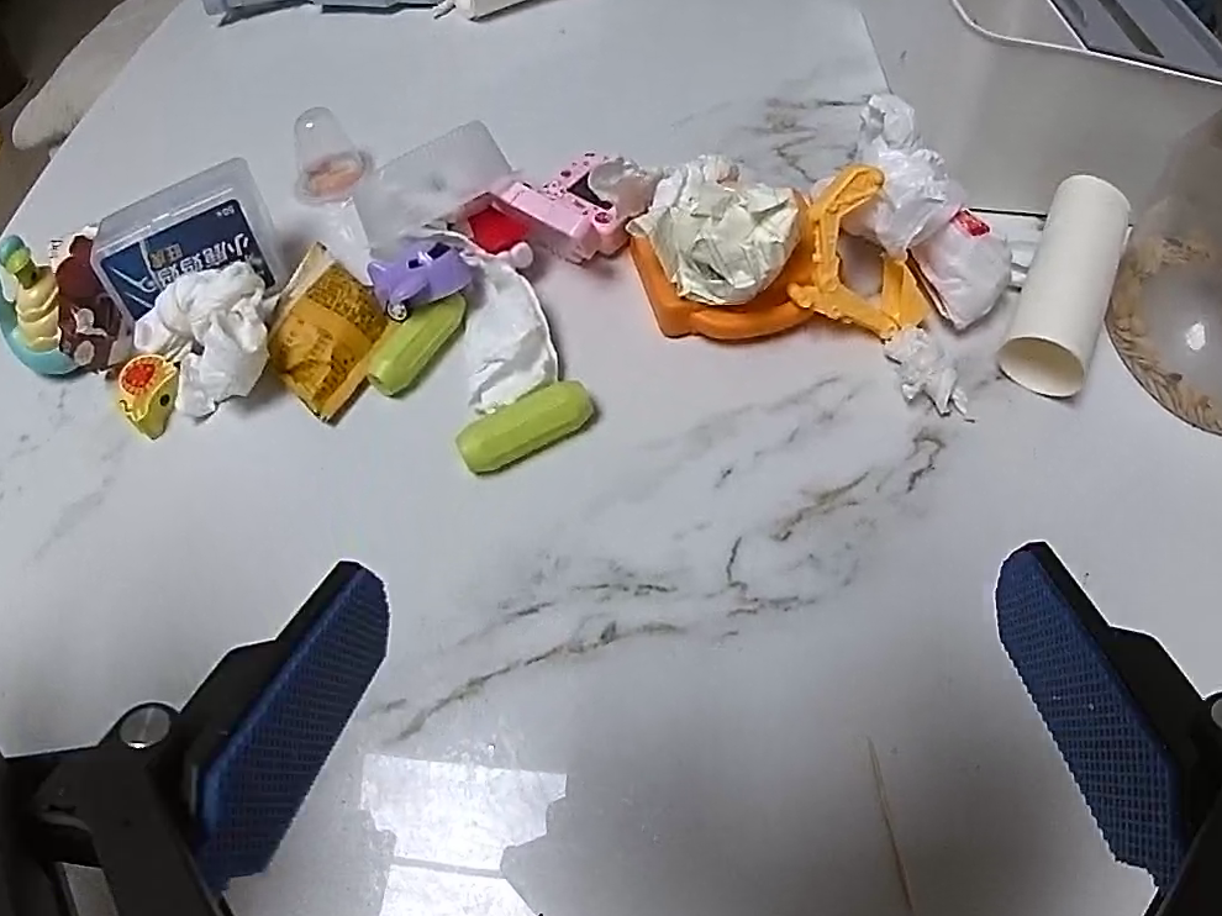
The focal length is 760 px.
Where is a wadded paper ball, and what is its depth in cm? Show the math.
Location: (723, 232)
Endpoints: (681, 290), (745, 179)
Apparent size = √((745 - 681)² + (290 - 179)²) = 128 px
Actual size ≈ 5.1 cm
Distance = focal length × actual size / apparent size = 760 × 5.1 / 128 = 30.3 cm
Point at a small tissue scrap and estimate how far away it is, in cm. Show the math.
Location: (933, 368)
Endpoints: (908, 331), (945, 416)
Apparent size = √((945 - 908)² + (416 - 331)²) = 93 px
Actual size ≈ 3.7 cm
Distance = focal length × actual size / apparent size = 760 × 3.7 / 93 = 30.2 cm
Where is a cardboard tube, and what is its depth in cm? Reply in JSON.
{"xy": [1063, 288], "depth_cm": 28.2}
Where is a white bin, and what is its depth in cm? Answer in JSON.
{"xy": [1007, 66], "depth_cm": 29.1}
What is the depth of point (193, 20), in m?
0.513
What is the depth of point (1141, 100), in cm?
29.1
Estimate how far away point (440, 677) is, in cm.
22.1
